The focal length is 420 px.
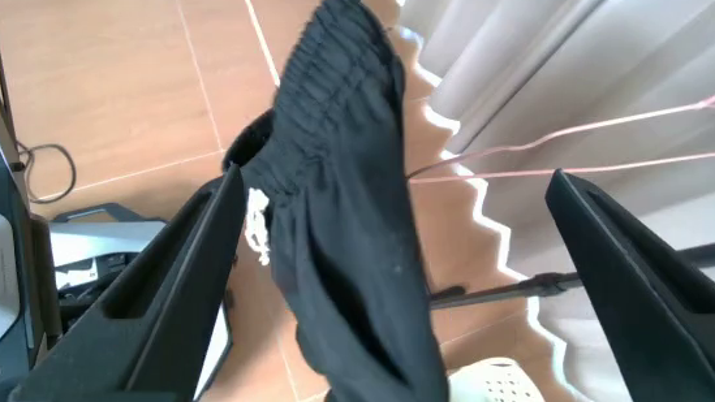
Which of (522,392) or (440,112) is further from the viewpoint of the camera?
(440,112)

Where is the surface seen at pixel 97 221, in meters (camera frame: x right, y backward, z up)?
(-0.641, -1.033, -0.052)

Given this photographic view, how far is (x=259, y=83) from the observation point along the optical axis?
5.011 ft

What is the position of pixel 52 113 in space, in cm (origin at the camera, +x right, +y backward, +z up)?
(-95.2, -130.9, 27.3)

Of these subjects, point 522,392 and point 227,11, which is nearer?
point 522,392

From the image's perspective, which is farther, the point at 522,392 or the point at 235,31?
the point at 235,31

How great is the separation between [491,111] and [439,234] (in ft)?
1.504

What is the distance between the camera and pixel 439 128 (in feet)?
5.233

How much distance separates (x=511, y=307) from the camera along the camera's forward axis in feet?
4.725

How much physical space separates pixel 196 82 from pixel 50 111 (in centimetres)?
44.7

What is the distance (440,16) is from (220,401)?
4.597ft

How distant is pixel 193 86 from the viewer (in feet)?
4.755

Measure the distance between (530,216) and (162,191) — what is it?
1.179m

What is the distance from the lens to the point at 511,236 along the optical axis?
59.38 inches

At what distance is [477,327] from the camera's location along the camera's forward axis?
1413 millimetres

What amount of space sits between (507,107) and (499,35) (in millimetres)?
208

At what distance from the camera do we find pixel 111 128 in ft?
4.380

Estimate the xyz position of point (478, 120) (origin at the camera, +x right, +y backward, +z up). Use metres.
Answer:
(0.400, -1.368, 0.265)

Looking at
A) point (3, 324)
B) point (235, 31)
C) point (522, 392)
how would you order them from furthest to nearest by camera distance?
point (235, 31) > point (522, 392) > point (3, 324)

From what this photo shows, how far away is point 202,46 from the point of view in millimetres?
1511

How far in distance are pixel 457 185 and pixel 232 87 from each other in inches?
35.06

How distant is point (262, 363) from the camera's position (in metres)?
1.268

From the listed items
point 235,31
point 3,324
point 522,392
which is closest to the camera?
point 3,324
